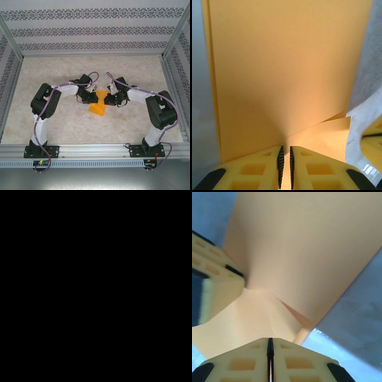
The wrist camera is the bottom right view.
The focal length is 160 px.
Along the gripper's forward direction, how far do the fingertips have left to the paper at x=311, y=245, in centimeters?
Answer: 2.6 centimeters
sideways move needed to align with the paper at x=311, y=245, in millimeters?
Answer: right: 24 millimeters
